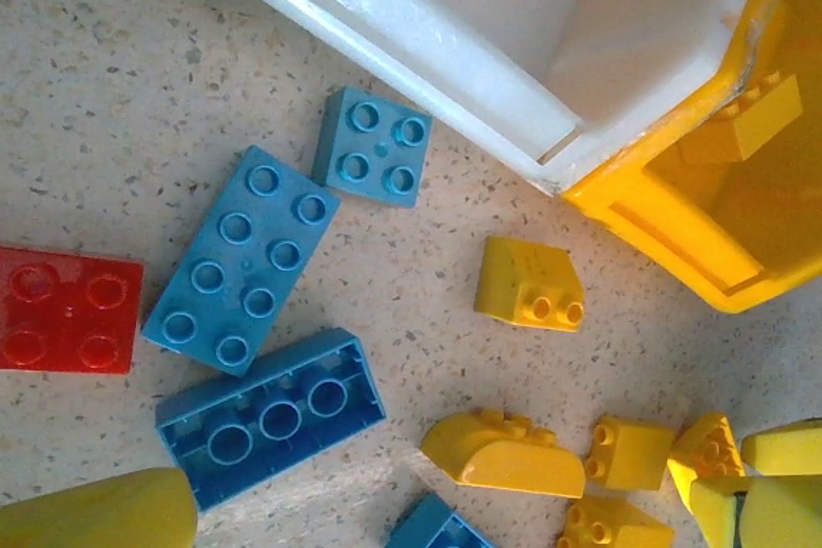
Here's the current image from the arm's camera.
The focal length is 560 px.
Counting pixel rows from the top of the image, which of the curved yellow brick @ (501, 457) or the red brick @ (65, 312) has the higher row index?
(a) the curved yellow brick
(b) the red brick
(a)

Putting the curved yellow brick @ (501, 457) into the spot the red brick @ (65, 312) currently occupies means moving it which way in the image, left or right?
(a) right
(b) left
(b)

Turn the image a quarter turn counterclockwise. Which of the red brick @ (65, 312) or the curved yellow brick @ (501, 457) would then be further right?
(a) the red brick
(b) the curved yellow brick
(b)

Which side of the red brick @ (65, 312) do I nudge, left or right, so it ends up farther from the middle of the image?
(a) right
(b) left
(a)

